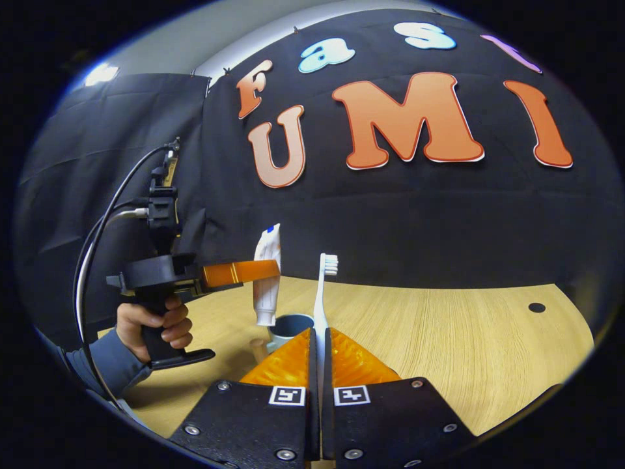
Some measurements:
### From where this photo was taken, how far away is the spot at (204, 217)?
I'd estimate 37.7in.

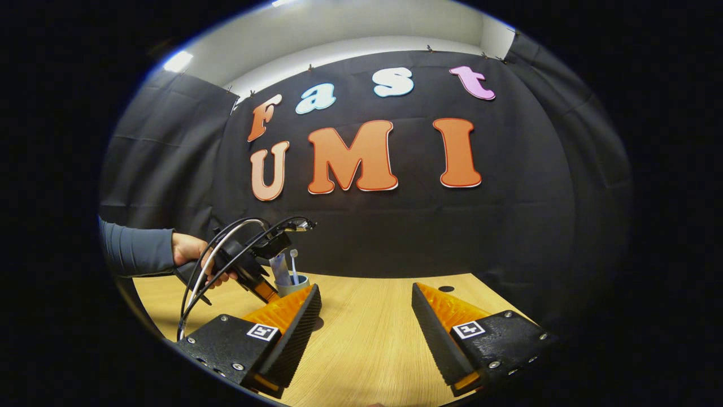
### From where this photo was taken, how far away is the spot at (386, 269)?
I'd estimate 26.1in.

